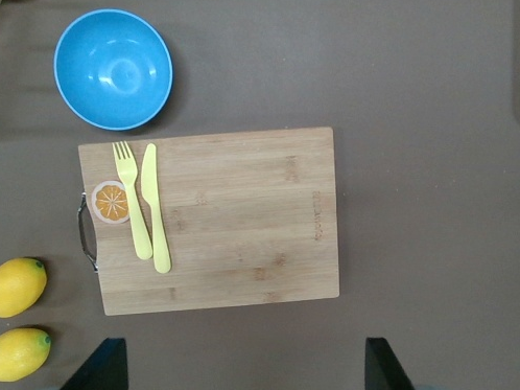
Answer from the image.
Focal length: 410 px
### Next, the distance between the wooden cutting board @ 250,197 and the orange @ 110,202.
Somewhere around 0.183 metres.

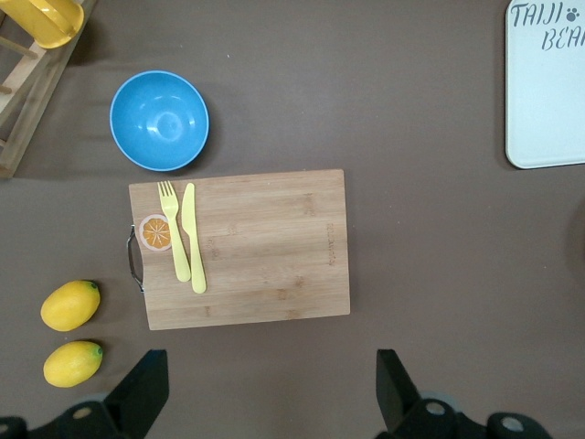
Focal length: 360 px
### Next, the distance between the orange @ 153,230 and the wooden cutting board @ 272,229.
Somewhere around 0.184 metres.

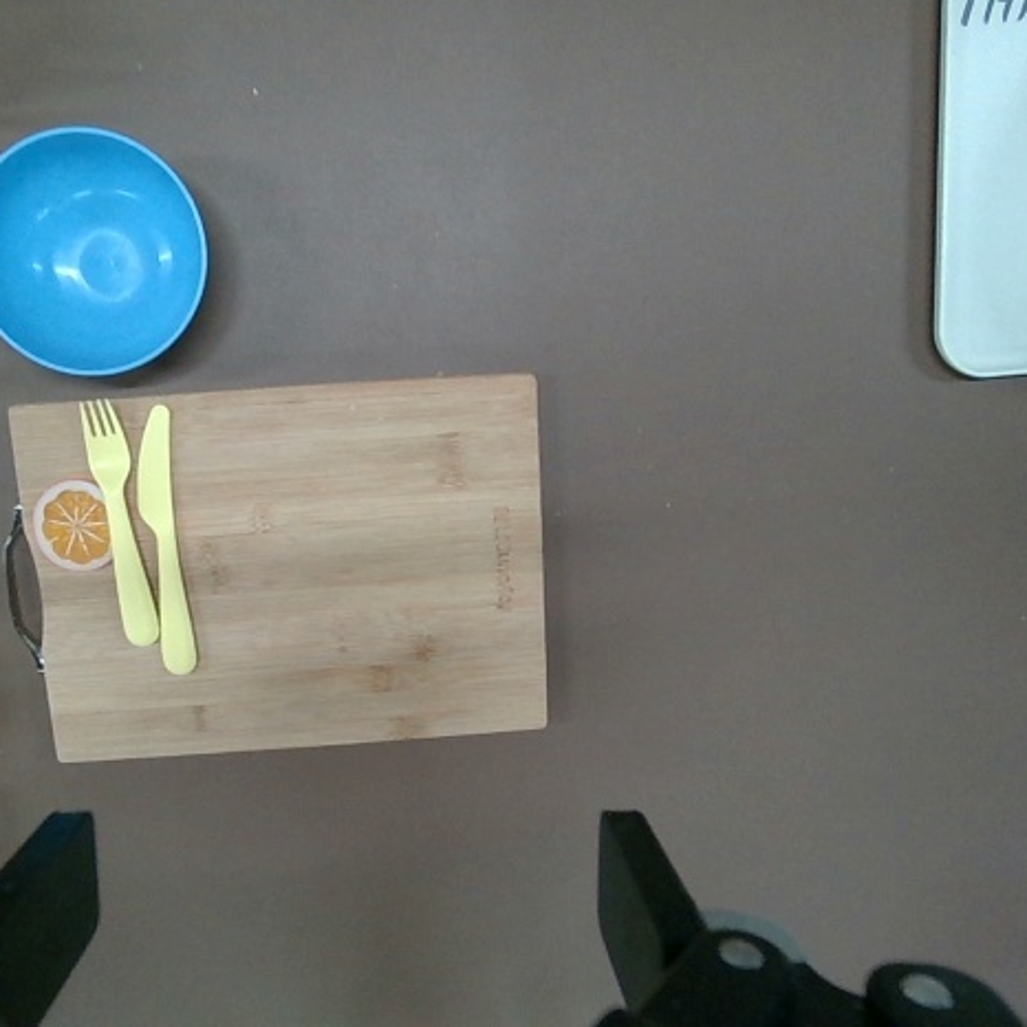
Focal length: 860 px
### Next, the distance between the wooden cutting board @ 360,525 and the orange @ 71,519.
Somewhere around 0.181 metres.

